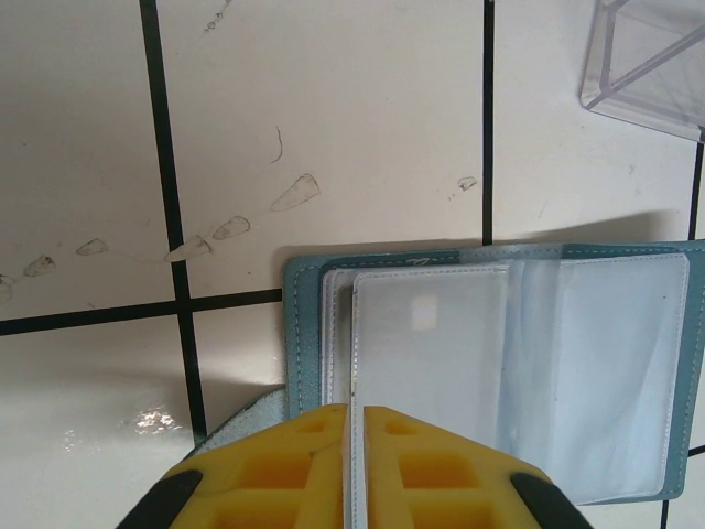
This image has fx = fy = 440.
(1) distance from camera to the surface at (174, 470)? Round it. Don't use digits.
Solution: Six centimetres
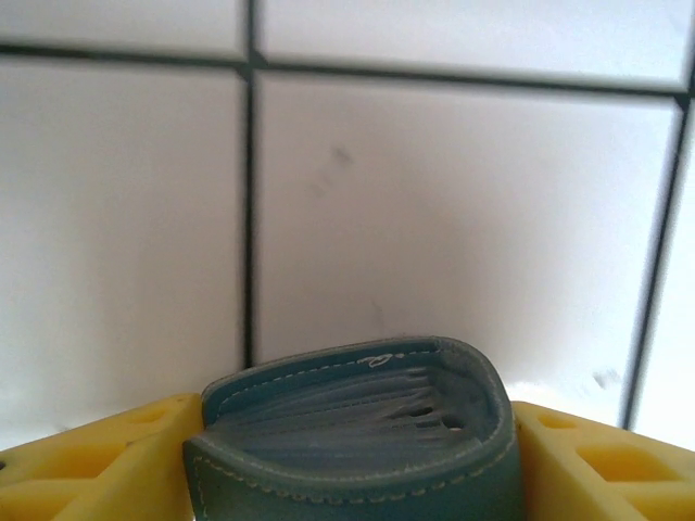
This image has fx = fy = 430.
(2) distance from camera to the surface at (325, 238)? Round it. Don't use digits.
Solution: Ten centimetres
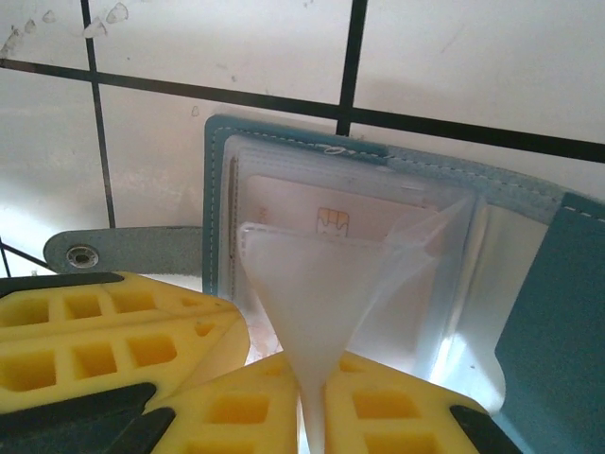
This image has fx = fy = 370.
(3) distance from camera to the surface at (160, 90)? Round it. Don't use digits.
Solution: Thirteen centimetres
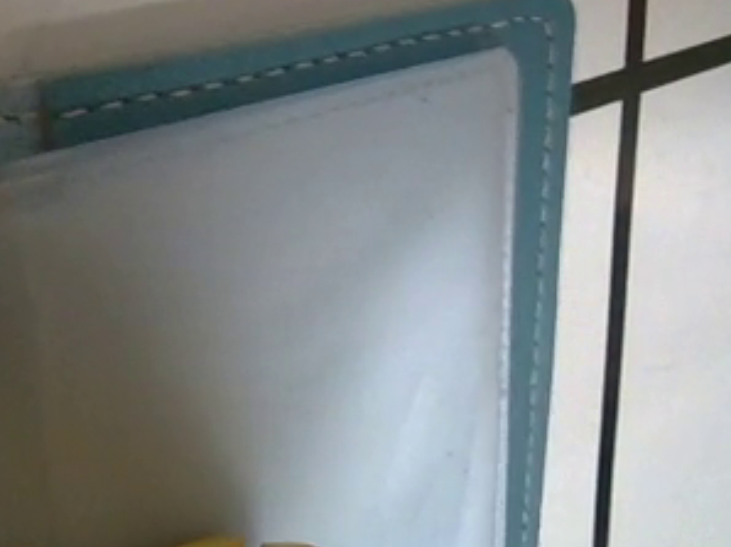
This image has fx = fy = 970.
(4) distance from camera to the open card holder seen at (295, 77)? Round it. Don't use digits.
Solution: Nine centimetres
